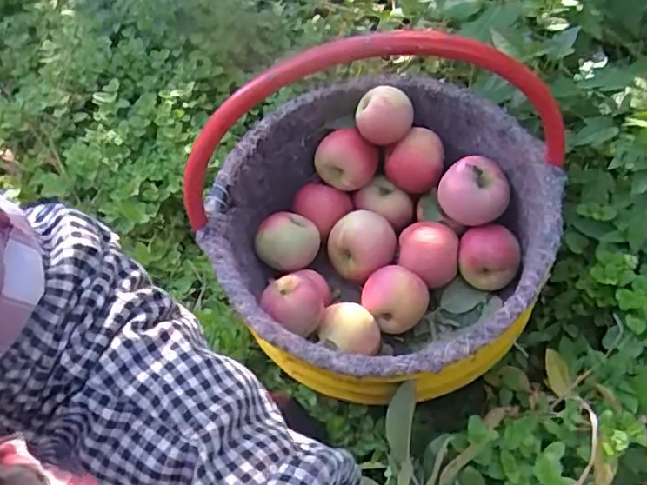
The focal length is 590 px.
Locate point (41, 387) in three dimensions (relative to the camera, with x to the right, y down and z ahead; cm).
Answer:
(-14.5, 7.4, 31.3)

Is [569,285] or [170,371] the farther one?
[569,285]

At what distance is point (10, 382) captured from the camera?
310 mm

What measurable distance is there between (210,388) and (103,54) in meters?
0.807

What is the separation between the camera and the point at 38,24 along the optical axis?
107.0 cm

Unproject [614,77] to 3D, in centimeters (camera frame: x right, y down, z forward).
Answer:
(28.4, -16.1, 55.7)

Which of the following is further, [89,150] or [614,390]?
[89,150]

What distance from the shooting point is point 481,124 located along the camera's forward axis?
68.5cm

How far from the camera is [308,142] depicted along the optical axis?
0.766 metres

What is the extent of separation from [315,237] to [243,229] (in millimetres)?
87

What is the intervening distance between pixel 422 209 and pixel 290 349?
0.973ft

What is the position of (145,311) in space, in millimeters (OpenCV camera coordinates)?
(-101, 39, 342)

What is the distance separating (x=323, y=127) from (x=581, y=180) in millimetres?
322

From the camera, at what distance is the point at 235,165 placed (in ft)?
2.216

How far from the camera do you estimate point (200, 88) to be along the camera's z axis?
36.22 inches

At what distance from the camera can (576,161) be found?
667 mm

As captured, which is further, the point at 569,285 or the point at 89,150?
the point at 89,150

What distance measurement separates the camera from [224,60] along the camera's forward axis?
0.896m

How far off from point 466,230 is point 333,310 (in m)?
0.190

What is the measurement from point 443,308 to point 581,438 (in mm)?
218

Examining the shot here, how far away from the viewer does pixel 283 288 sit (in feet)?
2.123

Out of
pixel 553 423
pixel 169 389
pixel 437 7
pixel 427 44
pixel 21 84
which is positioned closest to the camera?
pixel 169 389

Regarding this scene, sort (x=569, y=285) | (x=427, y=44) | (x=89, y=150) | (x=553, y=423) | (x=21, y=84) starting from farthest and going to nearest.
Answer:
1. (x=21, y=84)
2. (x=89, y=150)
3. (x=569, y=285)
4. (x=553, y=423)
5. (x=427, y=44)
